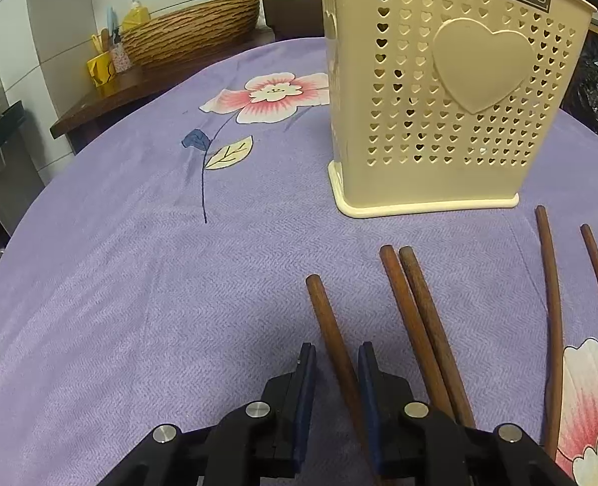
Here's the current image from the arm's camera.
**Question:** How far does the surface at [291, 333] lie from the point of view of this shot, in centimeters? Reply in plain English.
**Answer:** From the look of it, the surface at [291, 333] is 13.3 cm from the camera.

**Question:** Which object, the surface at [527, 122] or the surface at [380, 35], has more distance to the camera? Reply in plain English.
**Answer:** As for the surface at [527, 122] and the surface at [380, 35], the farther away is the surface at [527, 122].

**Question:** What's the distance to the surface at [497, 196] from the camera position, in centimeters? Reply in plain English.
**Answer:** The surface at [497, 196] appears at a camera distance of 17.1 cm.

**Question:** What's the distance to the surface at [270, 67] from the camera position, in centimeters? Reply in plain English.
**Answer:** The depth of the surface at [270, 67] is 39.7 cm.

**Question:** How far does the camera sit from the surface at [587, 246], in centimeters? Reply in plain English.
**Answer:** Relative to the camera, the surface at [587, 246] sits at a depth of 14.3 cm.

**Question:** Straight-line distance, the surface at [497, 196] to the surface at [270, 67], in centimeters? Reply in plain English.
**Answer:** In the real scene, the surface at [497, 196] and the surface at [270, 67] are separated by 36.3 cm, point to point.

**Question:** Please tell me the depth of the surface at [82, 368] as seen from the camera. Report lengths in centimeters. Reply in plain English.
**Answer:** Relative to the camera, the surface at [82, 368] sits at a depth of 12.7 cm.

